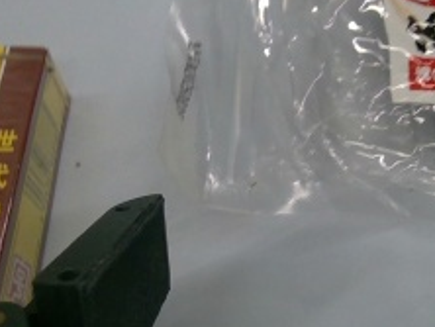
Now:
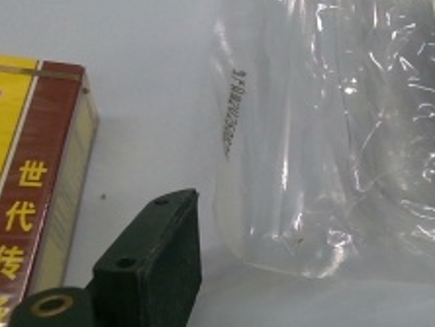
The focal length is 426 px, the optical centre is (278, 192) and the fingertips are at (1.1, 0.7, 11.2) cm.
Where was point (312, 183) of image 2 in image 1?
[262, 133]
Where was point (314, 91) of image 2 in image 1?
[260, 51]
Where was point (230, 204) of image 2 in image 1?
[186, 157]
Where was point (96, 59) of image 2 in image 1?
[64, 47]
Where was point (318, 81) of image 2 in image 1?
[265, 42]
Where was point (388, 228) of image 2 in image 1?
[336, 167]
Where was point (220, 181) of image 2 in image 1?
[178, 139]
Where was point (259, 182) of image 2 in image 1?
[214, 136]
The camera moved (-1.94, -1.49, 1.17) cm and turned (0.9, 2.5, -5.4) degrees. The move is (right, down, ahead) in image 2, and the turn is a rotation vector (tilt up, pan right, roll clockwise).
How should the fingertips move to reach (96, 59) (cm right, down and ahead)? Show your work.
Match in image 1: (64, 47)
Lens distortion: small
Corrected for the turn = (64, 47) rotated by (-0.9, -2.5, 5.4) degrees = (56, 31)
Parallax in x = 56 - 96 = -40 px
Pixels from centre = 56 - 278 = -222 px
Depth = (focal length * move right - pixels from centre * move ahead) / parallax = (426 * (-1.94) - (-222) * 1.17) / (-40) = (-826.44 - (-259.74)) / (-40) = -566.7 / (-40) = 14.2 cm
Right of the camera = (x - centre x) * depth / focal length = (96 - 278) * 14.2 / 426 = -6.1 cm
Down from the camera = (y - centre y) * depth / focal length = (59 - 192) * 14.2 / 426 = -4.4 cm
Offset = (right, down, depth) - fingertips = (-6.1, -4.4, 14.2) - (1.1, 0.7, 11.2) = (-7.2, -5.1, 3.0) cm
Between the fingers? no
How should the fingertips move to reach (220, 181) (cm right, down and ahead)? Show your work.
Match in image 1: (178, 139)
Lens distortion: small
Corrected for the turn = (178, 139) rotated by (-0.9, -2.5, 5.4) degrees = (164, 135)
Parallax in x = 164 - 220 = -56 px
Pixels from centre = 164 - 278 = -114 px
Depth = (focal length * move right - pixels from centre * move ahead) / parallax = (426 * (-1.94) - (-114) * 1.17) / (-56) = (-826.44 - (-133.38)) / (-56) = -693.06 / (-56) = 12.4 cm
Right of the camera = (x - centre x) * depth / focal length = (220 - 278) * 12.4 / 426 = -1.7 cm
Down from the camera = (y - centre y) * depth / focal length = (181 - 192) * 12.4 / 426 = -0.3 cm
Offset = (right, down, depth) - fingertips = (-1.7, -0.3, 12.4) - (1.1, 0.7, 11.2) = (-2.8, -1.0, 1.2) cm
Between the fingers? maybe
